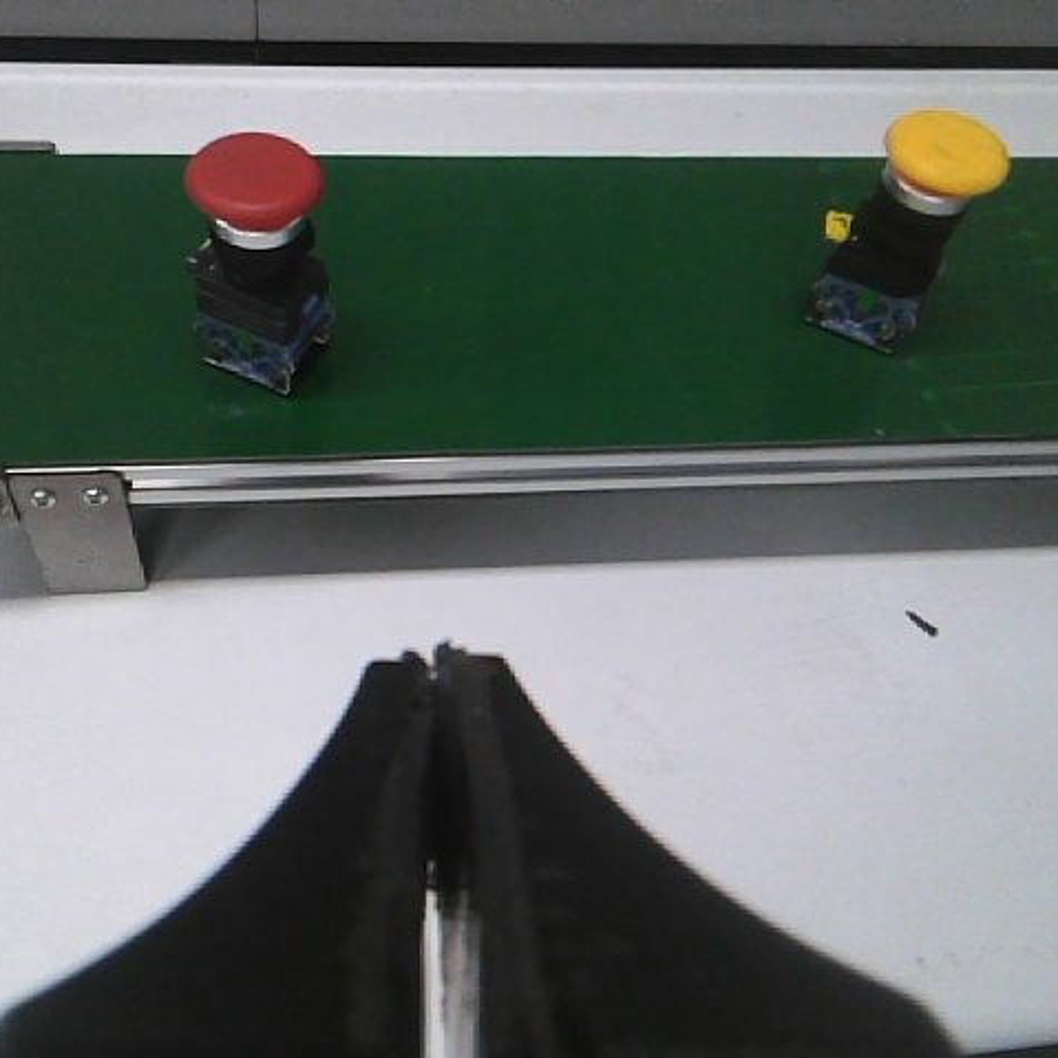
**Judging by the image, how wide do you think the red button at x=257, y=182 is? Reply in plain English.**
4.0 cm, roughly.

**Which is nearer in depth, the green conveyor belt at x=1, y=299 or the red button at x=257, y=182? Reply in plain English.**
The red button is closer to the camera.

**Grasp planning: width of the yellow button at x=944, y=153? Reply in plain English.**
Something like 3.7 cm.

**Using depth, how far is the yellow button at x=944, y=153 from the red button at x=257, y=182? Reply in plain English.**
Just about 22.0 cm.

